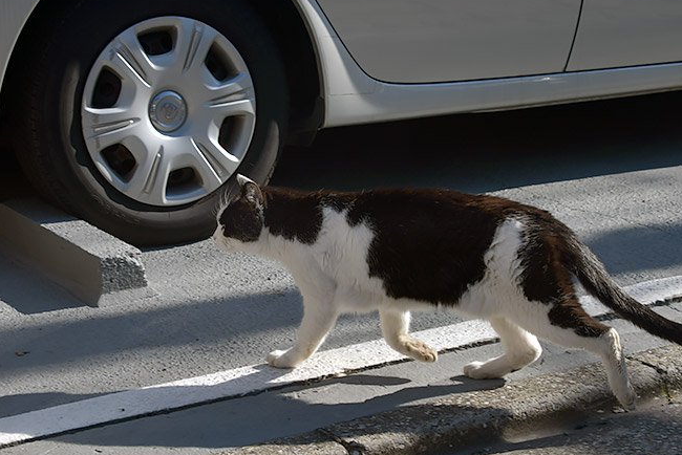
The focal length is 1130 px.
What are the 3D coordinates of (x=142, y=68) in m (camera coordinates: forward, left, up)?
(4.09, 0.72, 0.58)

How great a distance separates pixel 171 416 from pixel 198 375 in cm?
30

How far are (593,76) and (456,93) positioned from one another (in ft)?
2.31

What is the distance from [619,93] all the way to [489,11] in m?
0.83

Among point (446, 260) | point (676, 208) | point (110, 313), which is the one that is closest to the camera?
point (446, 260)

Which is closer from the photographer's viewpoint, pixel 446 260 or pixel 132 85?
pixel 446 260

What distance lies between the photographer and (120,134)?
408cm

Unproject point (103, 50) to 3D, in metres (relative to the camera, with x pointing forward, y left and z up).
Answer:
(4.02, 0.85, 0.63)

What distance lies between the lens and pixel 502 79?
4810 mm

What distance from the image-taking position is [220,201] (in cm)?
429

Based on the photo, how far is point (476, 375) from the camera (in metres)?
3.31

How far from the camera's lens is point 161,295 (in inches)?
154

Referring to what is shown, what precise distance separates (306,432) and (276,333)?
0.75 m

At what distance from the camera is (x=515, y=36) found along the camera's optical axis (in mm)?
4763

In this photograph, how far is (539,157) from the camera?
5497mm

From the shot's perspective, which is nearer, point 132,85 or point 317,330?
point 317,330

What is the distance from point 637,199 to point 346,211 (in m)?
2.11

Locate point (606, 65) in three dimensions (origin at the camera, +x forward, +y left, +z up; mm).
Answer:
(5018, -1192, 726)

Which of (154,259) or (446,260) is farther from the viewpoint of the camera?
(154,259)

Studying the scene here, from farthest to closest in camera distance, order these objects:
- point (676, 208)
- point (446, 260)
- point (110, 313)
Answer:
point (676, 208), point (110, 313), point (446, 260)

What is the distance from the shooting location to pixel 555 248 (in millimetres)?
3023

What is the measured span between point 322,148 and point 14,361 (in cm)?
252

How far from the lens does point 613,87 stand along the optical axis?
5043 millimetres
